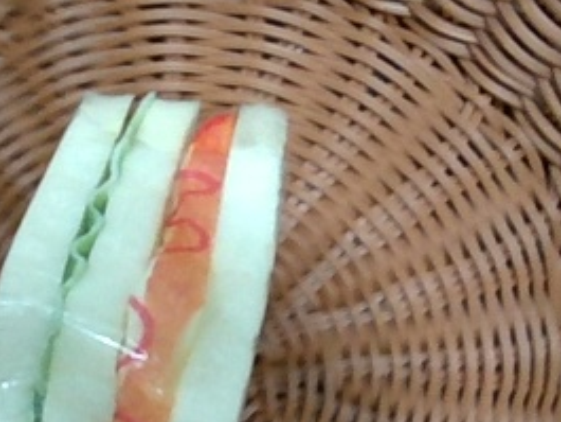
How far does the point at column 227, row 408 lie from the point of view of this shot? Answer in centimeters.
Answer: 14.0 centimeters
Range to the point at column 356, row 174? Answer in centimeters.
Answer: 23.3 centimeters
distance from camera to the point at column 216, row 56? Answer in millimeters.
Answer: 228 millimeters
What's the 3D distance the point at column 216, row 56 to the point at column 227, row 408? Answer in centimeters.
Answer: 11.6 centimeters
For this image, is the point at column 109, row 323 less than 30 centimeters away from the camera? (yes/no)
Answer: yes
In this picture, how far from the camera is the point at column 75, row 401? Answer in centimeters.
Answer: 13.2 centimeters
